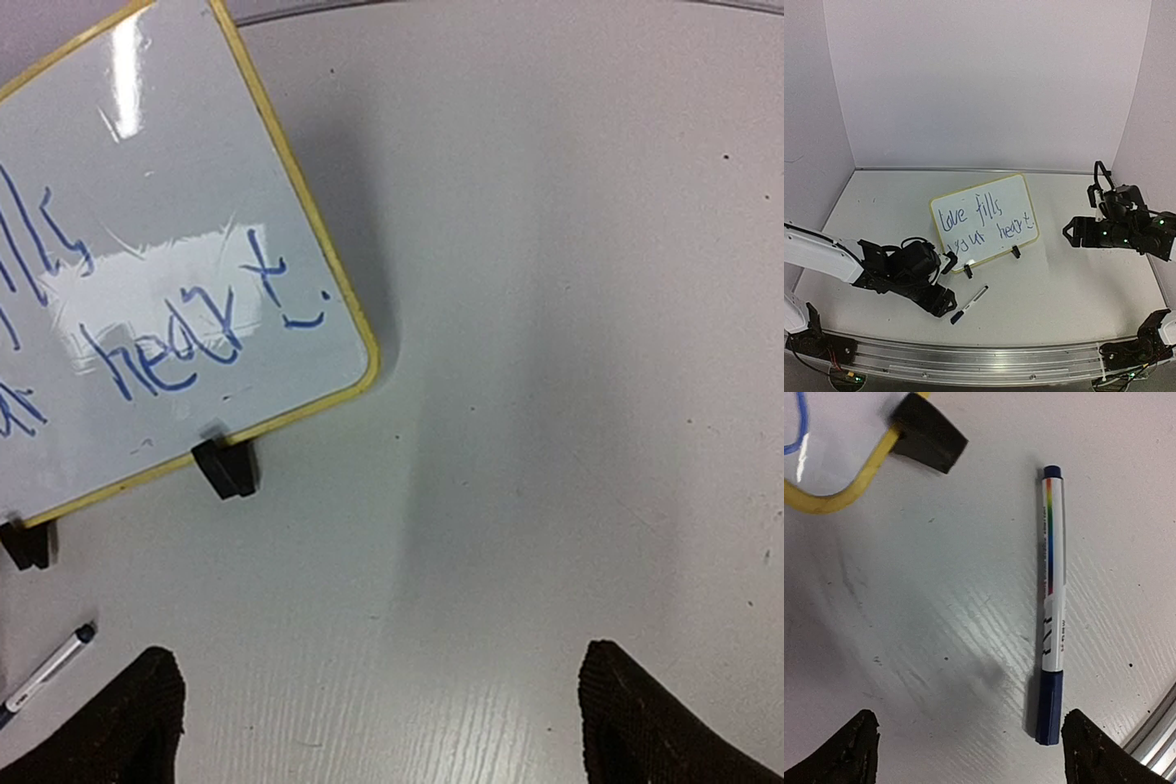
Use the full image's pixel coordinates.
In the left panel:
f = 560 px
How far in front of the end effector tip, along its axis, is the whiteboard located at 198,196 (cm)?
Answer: 17.6cm
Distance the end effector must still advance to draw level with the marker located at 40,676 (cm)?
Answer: 11.5cm
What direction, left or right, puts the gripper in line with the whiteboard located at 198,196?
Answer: left
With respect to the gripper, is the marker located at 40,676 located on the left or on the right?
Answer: left
